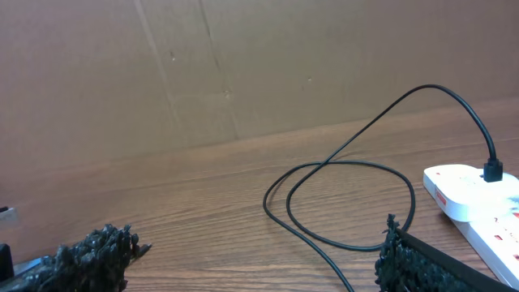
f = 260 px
The arm's lateral step to align the jaws with the black plug at [492, 169] is 22.9 cm right.
The z-distance from the camera to the black plug at [492, 169] is 25.5 cm.
